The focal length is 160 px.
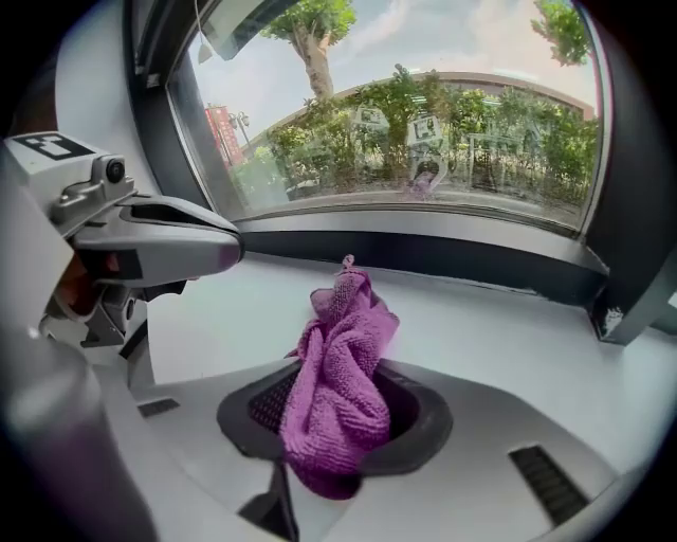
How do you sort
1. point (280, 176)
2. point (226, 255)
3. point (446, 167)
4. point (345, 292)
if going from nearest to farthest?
point (226, 255) → point (345, 292) → point (446, 167) → point (280, 176)

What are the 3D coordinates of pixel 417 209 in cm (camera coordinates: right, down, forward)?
(10.1, -8.7, 18.8)

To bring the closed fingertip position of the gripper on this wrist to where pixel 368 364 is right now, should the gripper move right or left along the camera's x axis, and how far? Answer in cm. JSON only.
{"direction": "right", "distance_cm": 2.3}

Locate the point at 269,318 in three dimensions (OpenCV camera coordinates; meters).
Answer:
(-0.085, 0.051, 0.181)

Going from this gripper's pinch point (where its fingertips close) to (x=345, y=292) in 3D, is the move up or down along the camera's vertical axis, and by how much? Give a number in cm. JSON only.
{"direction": "up", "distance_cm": 4.1}

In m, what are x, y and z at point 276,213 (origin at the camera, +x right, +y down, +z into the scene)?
(-0.144, -0.143, 0.339)

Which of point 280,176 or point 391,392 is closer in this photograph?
point 391,392

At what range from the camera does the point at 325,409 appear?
61mm

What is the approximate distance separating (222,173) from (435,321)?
1.953ft

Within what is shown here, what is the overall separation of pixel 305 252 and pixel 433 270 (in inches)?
7.07

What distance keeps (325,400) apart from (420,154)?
0.261 m

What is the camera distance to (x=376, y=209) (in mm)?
213

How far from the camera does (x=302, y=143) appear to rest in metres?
0.224

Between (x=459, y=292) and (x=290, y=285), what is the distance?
20.6cm

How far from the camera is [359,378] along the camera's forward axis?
0.238 ft

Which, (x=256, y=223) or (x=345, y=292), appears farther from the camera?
(x=256, y=223)

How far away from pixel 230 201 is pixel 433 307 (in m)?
0.589

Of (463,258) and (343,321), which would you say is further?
(463,258)

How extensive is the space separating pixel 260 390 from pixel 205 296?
0.983 ft

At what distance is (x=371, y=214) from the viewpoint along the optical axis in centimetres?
20.2

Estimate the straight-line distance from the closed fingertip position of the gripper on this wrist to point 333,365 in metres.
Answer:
0.028

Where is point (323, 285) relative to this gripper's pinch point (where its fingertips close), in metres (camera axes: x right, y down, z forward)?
(-0.014, -0.041, 0.094)

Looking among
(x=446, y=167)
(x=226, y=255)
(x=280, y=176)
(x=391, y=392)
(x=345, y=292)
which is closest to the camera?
(x=391, y=392)

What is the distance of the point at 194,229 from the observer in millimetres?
74

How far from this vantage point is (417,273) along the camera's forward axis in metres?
0.171

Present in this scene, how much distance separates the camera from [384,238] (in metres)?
0.164

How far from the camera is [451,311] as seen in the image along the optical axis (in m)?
0.130
